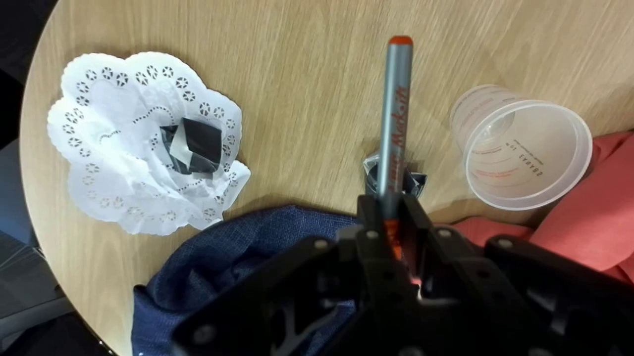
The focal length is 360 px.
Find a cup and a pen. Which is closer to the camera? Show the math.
Cup: pixel (525, 153), depth ≈ 33.8 cm
Pen: pixel (396, 113), depth ≈ 14.6 cm
Depths: 14.6 < 33.8
Closer: pen
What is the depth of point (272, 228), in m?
0.44
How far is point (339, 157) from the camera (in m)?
0.41
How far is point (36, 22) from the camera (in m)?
1.14
